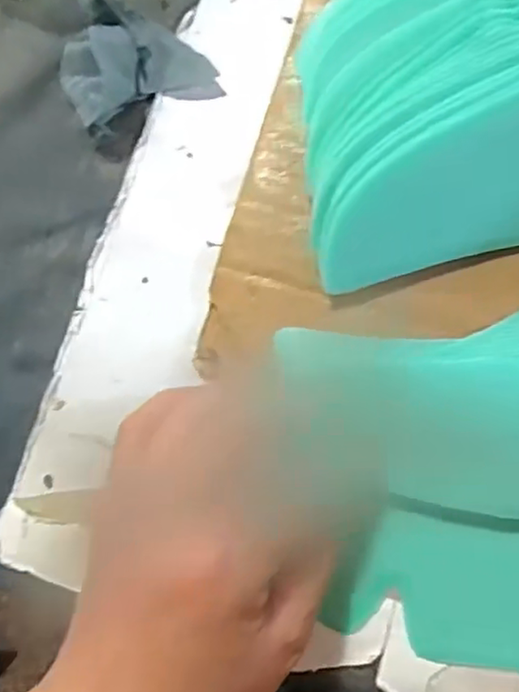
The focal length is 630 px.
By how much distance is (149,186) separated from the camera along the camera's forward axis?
0.976 feet

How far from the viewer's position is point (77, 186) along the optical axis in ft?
0.989

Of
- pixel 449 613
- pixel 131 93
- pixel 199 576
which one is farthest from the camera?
pixel 131 93

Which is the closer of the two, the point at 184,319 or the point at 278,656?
the point at 278,656

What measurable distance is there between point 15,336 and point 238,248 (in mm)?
109

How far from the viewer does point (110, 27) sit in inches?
11.56

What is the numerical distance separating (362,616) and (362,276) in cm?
14.1

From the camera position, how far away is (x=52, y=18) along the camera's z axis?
30.8 centimetres

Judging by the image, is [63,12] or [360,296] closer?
[360,296]

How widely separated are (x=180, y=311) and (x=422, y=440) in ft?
0.396

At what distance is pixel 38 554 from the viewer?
28.4 cm

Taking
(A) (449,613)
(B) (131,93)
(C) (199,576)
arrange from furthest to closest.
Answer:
1. (B) (131,93)
2. (A) (449,613)
3. (C) (199,576)

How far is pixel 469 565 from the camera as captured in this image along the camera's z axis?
263 millimetres

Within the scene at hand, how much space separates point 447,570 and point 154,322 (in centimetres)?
16.5

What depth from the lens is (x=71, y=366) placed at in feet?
0.949

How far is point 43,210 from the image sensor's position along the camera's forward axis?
0.986 feet

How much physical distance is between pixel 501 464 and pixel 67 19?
289 millimetres

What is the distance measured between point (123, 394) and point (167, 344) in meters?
0.030

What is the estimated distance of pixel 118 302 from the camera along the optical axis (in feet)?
0.960

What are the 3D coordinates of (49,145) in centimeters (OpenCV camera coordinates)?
(-10.0, -9.6, 30.3)

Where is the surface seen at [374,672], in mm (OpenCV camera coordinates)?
(47, 133, 261)

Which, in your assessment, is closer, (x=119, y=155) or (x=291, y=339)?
(x=291, y=339)

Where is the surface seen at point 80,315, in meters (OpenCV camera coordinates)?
(-0.081, -0.014, 0.291)
